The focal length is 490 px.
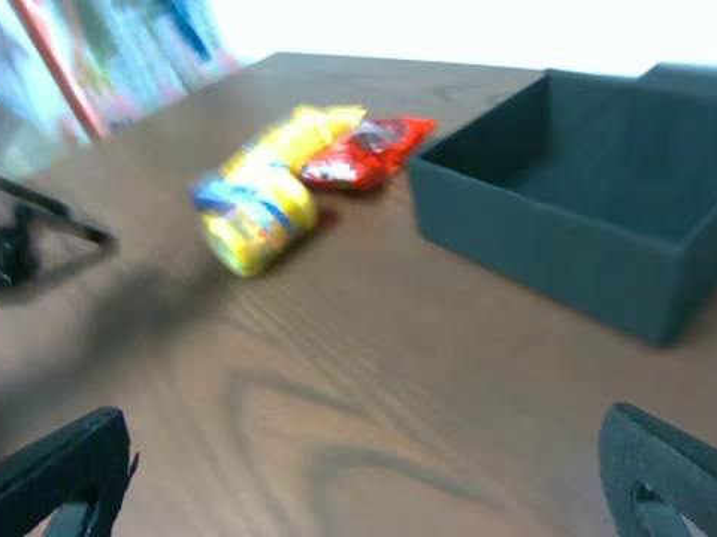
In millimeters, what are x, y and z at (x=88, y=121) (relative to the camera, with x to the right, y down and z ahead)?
(-582, -318, 1036)

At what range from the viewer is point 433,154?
37.3 centimetres

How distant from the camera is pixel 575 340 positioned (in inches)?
12.03

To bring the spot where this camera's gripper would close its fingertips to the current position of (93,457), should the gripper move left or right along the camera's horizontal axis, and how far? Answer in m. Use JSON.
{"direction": "left", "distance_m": 0.045}

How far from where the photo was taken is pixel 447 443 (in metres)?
0.27

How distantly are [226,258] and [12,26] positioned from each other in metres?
0.99

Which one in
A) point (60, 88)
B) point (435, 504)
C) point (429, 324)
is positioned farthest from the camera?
point (60, 88)

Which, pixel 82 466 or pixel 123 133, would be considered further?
pixel 123 133

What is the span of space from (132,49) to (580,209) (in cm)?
105.3

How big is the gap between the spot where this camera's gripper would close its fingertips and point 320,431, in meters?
0.21

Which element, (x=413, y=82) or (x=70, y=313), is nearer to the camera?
(x=70, y=313)

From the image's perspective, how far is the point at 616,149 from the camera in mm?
424

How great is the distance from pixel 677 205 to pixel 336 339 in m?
0.29

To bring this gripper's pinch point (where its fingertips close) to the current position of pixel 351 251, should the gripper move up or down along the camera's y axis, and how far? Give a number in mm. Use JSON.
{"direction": "up", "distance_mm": 49}

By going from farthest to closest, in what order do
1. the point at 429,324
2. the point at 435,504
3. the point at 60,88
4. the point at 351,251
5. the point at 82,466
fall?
the point at 60,88 → the point at 351,251 → the point at 429,324 → the point at 435,504 → the point at 82,466

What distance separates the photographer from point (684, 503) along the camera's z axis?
72 millimetres

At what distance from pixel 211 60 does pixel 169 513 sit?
1114mm

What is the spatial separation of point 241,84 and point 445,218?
63.7cm

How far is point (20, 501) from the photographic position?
66mm

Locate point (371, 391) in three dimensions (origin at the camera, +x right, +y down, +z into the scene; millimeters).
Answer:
(8, 79, 310)

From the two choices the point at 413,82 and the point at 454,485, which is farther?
the point at 413,82

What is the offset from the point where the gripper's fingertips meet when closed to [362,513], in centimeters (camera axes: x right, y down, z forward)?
(0.2, 9.4, 15.9)

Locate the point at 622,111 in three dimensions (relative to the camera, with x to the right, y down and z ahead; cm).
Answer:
(22.2, -13.3, 40.6)

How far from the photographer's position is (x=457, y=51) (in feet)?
2.45

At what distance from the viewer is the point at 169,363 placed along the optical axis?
14.50 inches

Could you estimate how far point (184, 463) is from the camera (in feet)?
0.98

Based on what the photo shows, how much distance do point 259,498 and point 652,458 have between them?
0.24 meters
